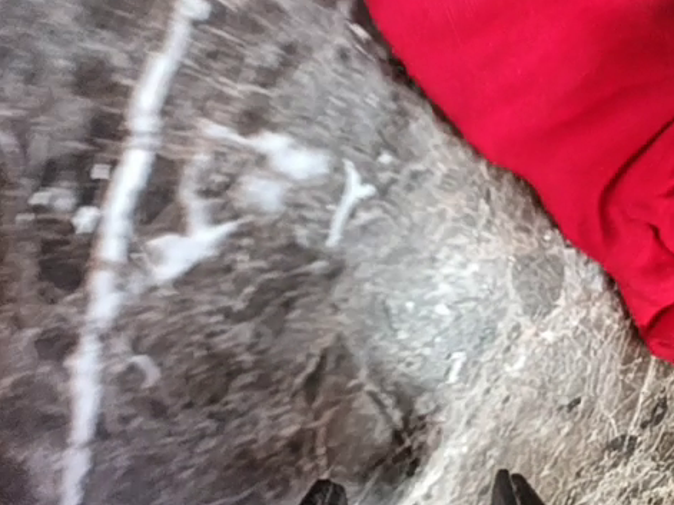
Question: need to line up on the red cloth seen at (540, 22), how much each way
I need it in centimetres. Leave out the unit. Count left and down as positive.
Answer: (-2.9, -8.8)

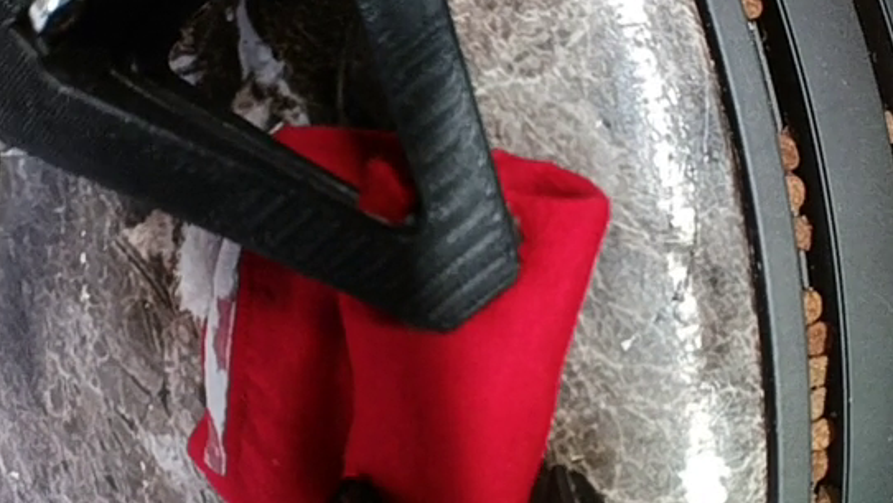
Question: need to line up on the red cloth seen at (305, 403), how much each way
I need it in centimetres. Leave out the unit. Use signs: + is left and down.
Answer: (+2.8, -1.4)

